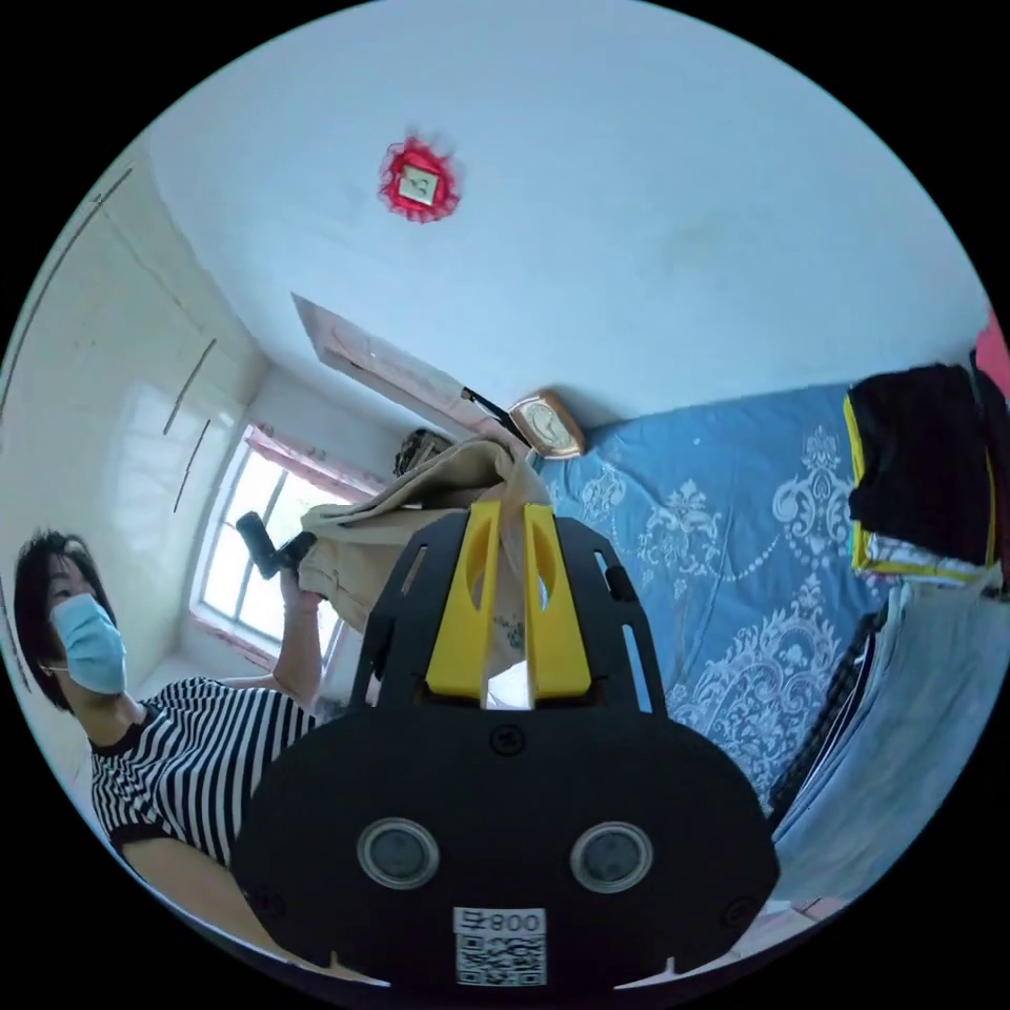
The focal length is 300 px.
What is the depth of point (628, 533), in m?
0.93
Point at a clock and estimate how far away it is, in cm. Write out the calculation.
Location: (542, 419)
Edge pixels: (525, 397), (570, 456)
Size in pixels = sqrt((570 - 525)^2 + (456 - 397)^2) = 74 px
True size ≈ 36.5 cm
Distance = focal length * true size / size in pixels = 300 * 36.5 / 74 = 148.0 cm
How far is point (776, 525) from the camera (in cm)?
50.1
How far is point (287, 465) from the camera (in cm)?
307.2
